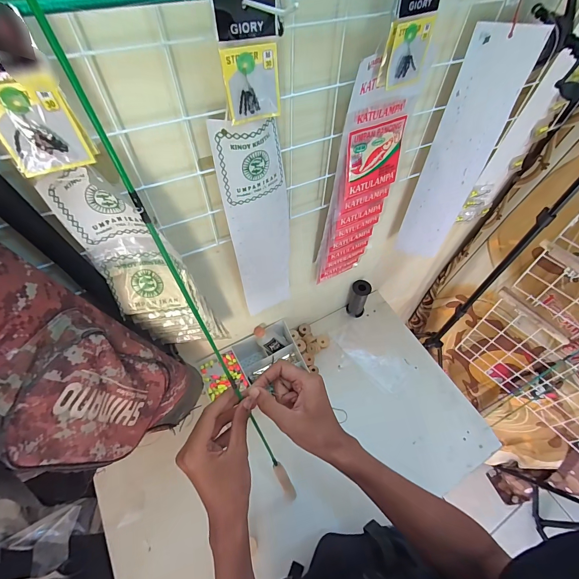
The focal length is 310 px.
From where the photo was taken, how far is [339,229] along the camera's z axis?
21.01 inches

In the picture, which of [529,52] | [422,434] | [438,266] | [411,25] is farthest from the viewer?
[438,266]

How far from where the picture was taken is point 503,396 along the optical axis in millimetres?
997

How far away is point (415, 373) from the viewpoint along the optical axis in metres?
0.777

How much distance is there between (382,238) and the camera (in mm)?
724

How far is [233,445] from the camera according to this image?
346 millimetres

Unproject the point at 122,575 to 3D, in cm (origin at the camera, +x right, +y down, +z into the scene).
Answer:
(-29.9, 52.0, 57.3)

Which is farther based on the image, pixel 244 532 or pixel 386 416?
pixel 386 416

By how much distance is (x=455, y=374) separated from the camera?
1.224m

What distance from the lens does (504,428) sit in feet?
3.642

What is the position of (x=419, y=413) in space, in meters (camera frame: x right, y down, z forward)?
(0.320, 0.303, 0.734)

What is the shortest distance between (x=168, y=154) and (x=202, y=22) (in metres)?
0.120

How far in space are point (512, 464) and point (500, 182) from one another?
1.134 m

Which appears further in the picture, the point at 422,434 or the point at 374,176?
the point at 422,434

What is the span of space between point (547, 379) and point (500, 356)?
0.129 meters

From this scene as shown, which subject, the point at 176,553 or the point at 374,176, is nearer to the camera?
the point at 374,176

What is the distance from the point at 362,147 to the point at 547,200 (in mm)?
633

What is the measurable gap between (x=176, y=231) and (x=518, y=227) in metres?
0.867

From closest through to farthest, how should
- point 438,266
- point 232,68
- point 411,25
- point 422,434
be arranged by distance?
point 232,68, point 411,25, point 422,434, point 438,266

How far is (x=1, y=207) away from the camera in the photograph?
0.944ft

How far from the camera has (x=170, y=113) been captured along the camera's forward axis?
1.047 feet

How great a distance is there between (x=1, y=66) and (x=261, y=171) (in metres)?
0.219

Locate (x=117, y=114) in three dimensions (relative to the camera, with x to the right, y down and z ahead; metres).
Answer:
(-0.153, -0.157, 0.299)
